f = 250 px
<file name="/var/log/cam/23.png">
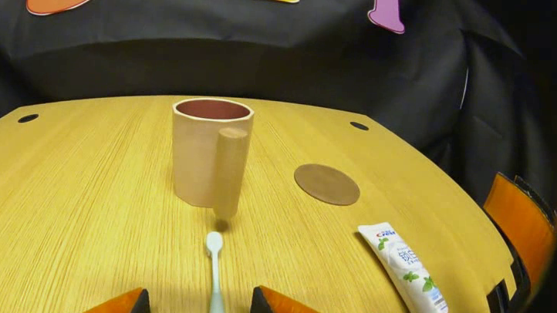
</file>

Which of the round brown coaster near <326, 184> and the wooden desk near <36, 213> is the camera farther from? round brown coaster
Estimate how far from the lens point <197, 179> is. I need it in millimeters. 208
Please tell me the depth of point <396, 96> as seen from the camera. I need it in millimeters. 740
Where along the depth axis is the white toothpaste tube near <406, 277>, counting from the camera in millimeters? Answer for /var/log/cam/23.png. 167
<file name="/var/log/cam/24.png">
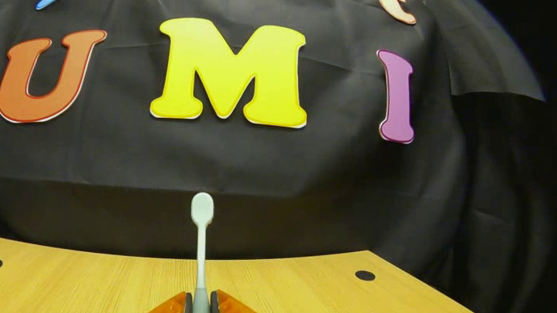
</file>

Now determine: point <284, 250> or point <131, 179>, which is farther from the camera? point <284, 250>
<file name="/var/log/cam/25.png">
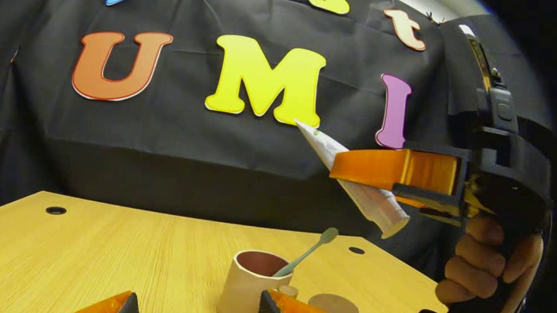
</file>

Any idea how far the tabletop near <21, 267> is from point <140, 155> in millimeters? 442
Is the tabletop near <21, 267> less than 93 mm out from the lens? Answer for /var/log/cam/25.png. No.
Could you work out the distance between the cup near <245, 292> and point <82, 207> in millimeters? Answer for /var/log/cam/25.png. 496
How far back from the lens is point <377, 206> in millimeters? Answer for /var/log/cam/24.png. 621
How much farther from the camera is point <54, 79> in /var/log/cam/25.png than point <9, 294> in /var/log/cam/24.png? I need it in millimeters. 335
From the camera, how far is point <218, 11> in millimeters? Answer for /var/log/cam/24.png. 499
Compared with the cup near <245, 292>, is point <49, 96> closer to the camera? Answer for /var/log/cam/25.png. No.
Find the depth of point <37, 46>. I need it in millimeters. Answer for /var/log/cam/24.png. 328
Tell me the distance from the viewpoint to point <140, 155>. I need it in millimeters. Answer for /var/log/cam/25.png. 560
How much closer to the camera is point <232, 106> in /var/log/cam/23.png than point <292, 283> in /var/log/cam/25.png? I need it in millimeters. 128
